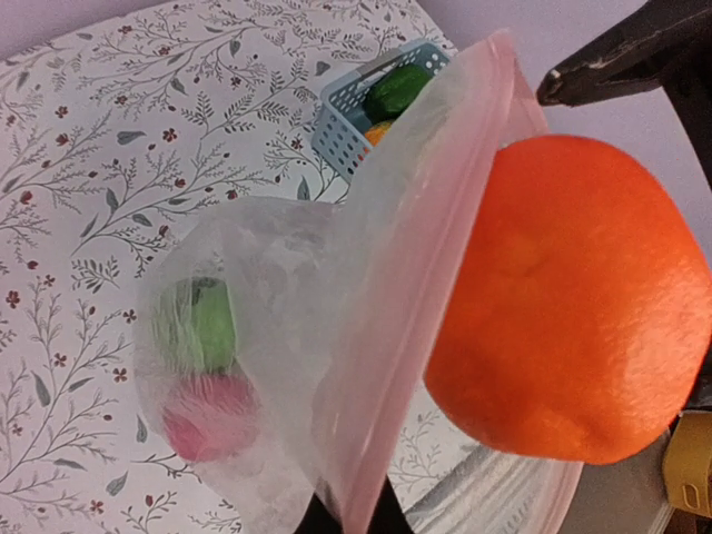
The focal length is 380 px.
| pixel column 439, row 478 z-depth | 36.6 cm |
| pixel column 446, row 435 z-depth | 38.2 cm |
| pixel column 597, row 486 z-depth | 44.2 cm |
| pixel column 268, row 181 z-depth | 38.7 cm |
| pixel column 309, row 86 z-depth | 43.9 cm |
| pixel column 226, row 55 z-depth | 41.0 cm |
